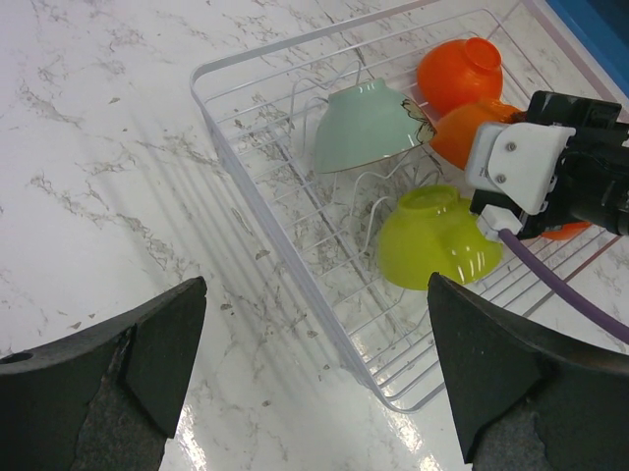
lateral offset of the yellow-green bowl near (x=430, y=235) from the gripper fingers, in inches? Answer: 3.6 inches right
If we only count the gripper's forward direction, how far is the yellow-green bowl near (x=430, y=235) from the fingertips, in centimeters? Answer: 11.9 centimeters
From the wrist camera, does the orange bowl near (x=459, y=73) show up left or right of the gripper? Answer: right
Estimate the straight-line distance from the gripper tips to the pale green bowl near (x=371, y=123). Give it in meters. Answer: 0.213 meters
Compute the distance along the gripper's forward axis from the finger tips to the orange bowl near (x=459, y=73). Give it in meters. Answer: 0.350 meters
